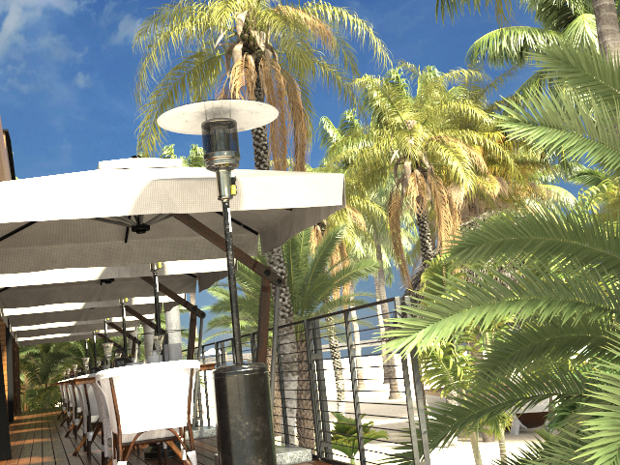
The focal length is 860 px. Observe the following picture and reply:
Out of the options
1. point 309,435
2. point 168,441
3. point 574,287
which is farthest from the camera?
point 309,435

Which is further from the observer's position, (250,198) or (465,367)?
(465,367)

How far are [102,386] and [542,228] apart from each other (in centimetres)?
301

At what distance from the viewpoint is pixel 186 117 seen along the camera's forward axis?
4.98 m

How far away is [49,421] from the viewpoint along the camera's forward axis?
18252 millimetres

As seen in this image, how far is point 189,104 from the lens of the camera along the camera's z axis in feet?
15.4

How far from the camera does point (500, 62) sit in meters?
31.3

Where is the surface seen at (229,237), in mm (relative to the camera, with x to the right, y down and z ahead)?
(-449, 25, 4842)

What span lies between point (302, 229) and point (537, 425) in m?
18.5

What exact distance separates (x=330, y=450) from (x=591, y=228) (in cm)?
238

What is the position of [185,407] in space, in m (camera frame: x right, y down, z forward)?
(-0.74, 1.04, 5.21)

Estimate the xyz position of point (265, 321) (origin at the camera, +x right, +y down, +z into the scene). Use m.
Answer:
(-0.33, 0.66, 6.50)

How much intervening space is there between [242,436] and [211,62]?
18.0 meters

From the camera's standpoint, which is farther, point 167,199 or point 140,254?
point 140,254

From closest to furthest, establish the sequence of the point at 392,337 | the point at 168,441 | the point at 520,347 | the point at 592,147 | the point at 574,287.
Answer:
the point at 592,147 → the point at 574,287 → the point at 168,441 → the point at 520,347 → the point at 392,337

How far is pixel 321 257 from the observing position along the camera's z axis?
21.1 meters

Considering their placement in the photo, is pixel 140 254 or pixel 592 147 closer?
pixel 592 147

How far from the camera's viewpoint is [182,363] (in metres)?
5.14

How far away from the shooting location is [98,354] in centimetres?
3516

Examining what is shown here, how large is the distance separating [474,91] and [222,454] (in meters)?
29.7

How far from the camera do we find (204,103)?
473 centimetres

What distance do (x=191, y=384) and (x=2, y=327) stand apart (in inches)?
677

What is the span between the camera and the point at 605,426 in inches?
121
